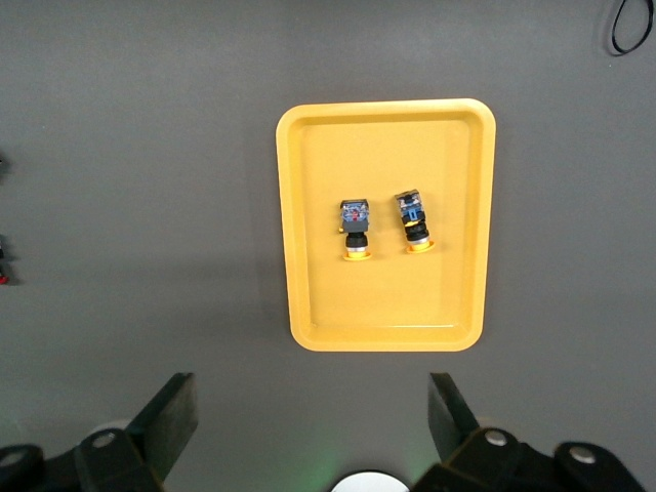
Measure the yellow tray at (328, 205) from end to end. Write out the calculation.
Real size: about 33.7 cm
Opposite edges: (385, 101), (385, 351)
Apparent size = 351 - 101 = 250 px
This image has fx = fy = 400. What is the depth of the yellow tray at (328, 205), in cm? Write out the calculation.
Distance from the camera = focal length * real size / apparent size = 400 * 33.7 / 250 = 53.9 cm
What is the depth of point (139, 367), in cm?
64.0
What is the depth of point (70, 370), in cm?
65.3
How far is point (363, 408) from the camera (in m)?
0.626
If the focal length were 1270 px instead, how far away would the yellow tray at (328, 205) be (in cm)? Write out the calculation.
Distance from the camera = focal length * real size / apparent size = 1270 * 33.7 / 250 = 171.2 cm
